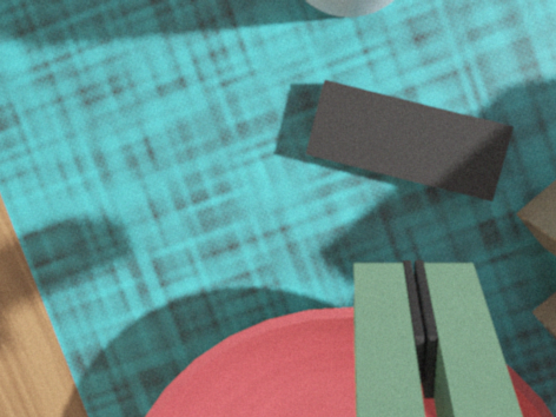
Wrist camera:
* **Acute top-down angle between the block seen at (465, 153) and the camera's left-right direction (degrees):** 14
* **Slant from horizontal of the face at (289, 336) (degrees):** 57
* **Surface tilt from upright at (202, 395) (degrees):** 35
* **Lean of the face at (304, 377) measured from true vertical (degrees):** 57
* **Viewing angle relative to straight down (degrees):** 9
